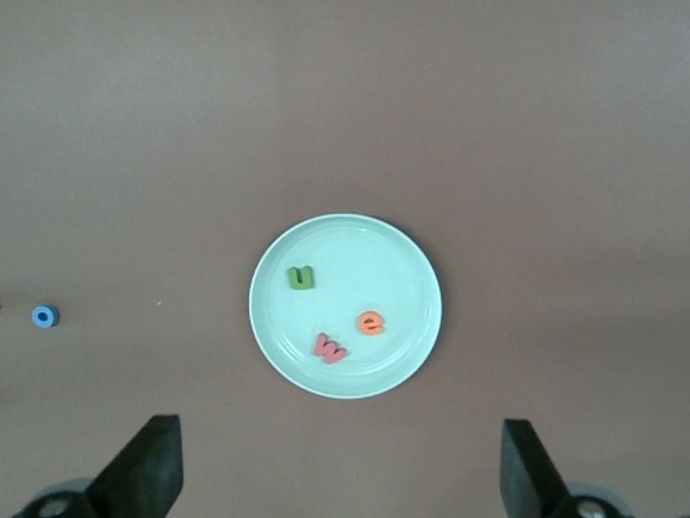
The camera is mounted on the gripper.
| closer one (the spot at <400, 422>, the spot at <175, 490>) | The spot at <175, 490>. |
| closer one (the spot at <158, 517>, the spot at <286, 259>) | The spot at <158, 517>. |
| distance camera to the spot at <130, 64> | 56 cm. |
